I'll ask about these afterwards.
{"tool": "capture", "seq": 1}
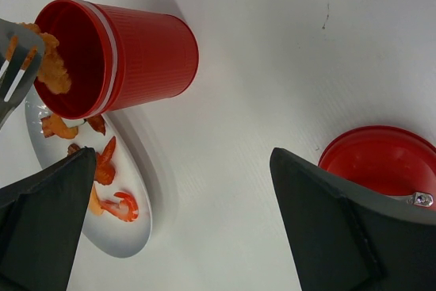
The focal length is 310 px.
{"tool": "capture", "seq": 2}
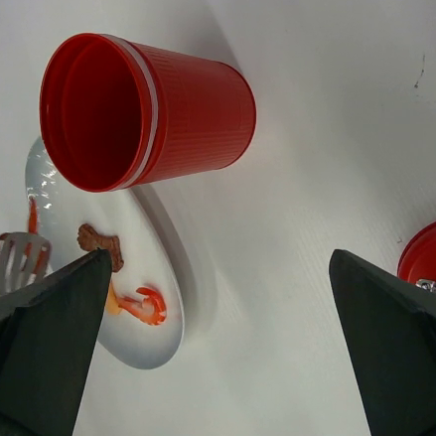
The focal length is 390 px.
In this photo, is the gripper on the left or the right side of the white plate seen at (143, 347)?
right
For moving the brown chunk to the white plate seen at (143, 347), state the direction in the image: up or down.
down
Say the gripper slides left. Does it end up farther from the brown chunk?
no
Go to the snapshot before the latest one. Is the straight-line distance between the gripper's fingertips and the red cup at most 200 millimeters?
yes
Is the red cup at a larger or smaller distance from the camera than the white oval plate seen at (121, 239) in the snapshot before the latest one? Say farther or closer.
closer
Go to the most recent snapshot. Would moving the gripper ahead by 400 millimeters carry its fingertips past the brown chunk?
yes
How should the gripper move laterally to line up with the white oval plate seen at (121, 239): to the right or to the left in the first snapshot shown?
left
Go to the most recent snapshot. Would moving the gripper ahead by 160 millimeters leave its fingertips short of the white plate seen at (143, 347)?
no
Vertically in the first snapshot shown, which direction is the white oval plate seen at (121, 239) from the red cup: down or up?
down
